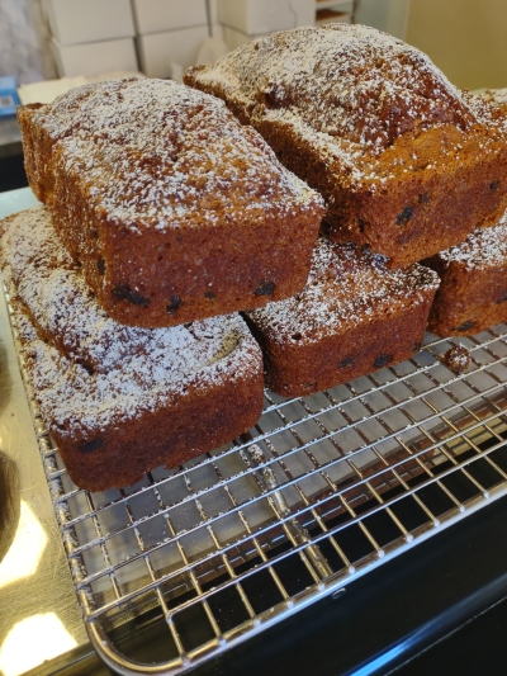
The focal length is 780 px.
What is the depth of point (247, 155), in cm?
38.5
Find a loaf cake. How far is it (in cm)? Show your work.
Position in the image: (167, 202)
Edge pixels: (20, 110), (304, 280)
Span in the image = sqrt((304 - 20)**2 + (280 - 110)**2) = 331 px
Actual span ~ 16.0 cm
Distance from the camera = focal length * actual span / span in the image = 780 * 16.0 / 331 = 37.7 cm
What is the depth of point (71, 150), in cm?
40.5
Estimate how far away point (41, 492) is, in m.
0.429
